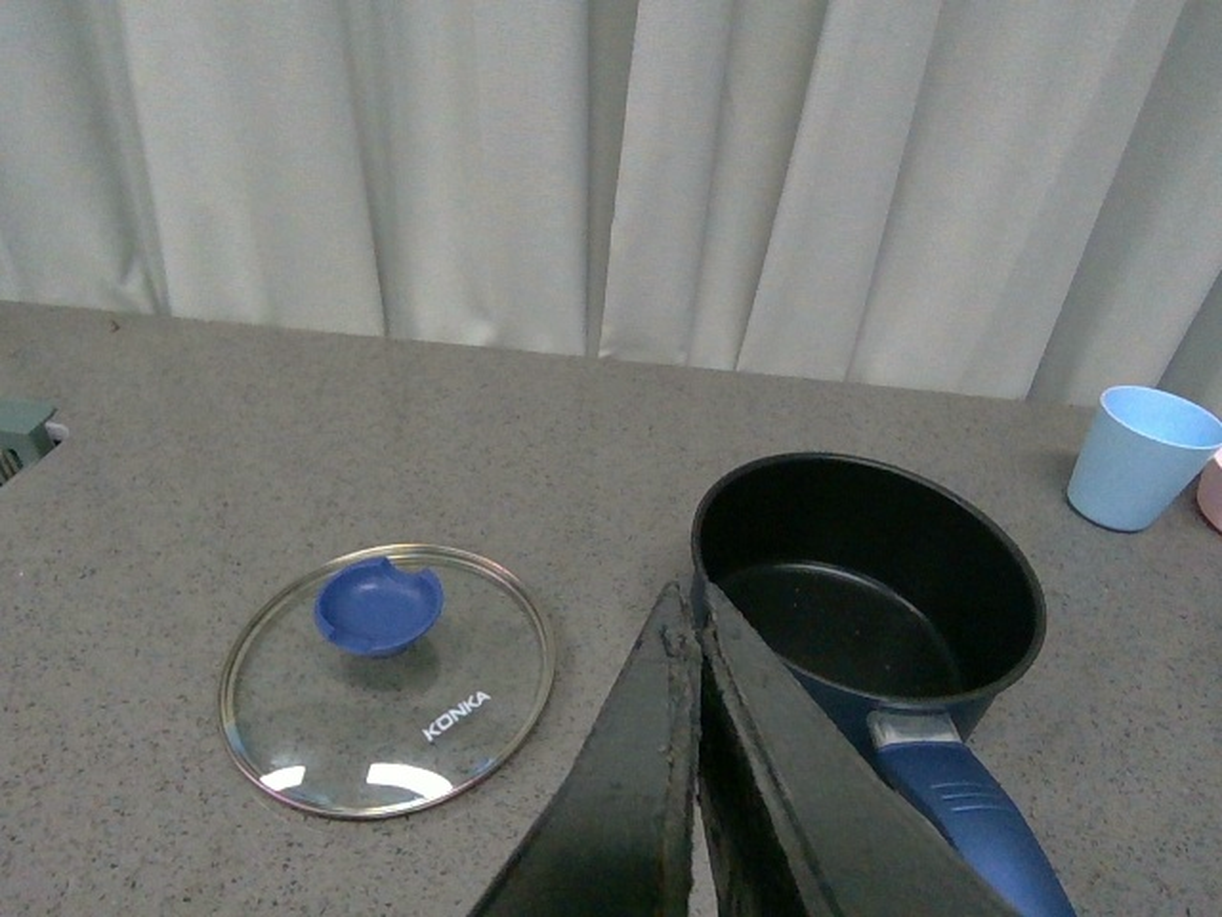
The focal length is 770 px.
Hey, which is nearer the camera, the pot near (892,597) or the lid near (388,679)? the lid
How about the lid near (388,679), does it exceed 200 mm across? no
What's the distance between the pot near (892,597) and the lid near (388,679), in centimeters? approx. 29.4 cm
